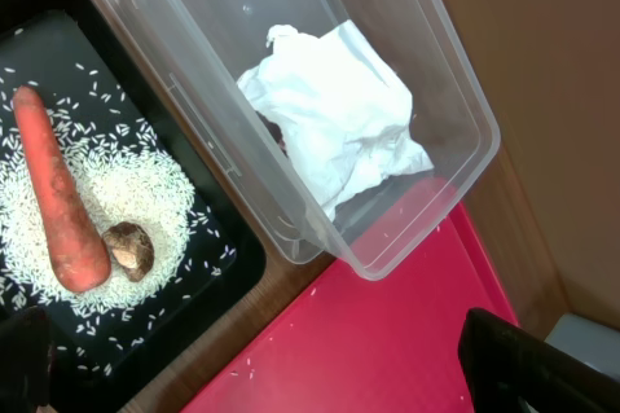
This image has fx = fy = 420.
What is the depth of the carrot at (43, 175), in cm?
28.6
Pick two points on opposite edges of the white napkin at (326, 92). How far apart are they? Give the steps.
Actual span ≈ 17.2 cm
Edges: (280, 25), (384, 178)
Apparent span = √((384 − 280)² + (178 − 25)²) = 185 px
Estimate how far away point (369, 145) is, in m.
0.376
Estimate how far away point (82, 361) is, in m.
0.323
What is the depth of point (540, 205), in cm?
54.0
